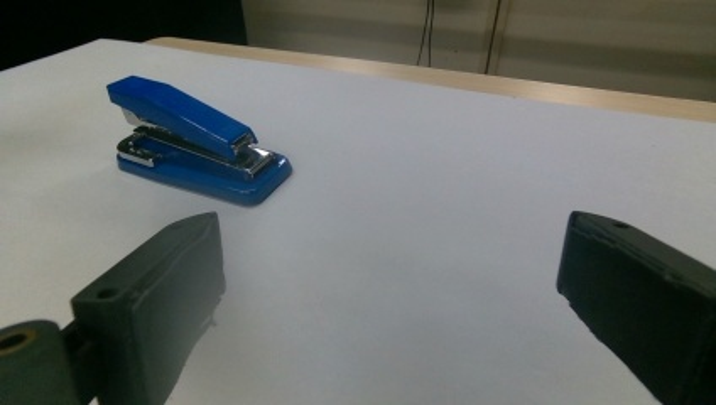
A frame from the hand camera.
The blue stapler near (189, 149) less wide than 10 centimeters?
yes
